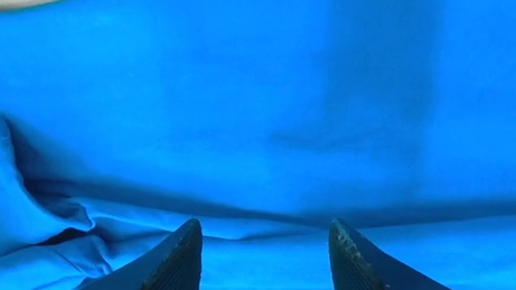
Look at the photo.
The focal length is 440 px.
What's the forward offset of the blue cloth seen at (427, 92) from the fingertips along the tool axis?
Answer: 0.038 metres
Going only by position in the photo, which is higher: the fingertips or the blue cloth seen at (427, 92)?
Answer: The blue cloth seen at (427, 92)
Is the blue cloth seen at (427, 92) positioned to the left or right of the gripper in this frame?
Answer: Right
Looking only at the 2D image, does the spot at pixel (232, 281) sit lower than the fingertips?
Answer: Yes
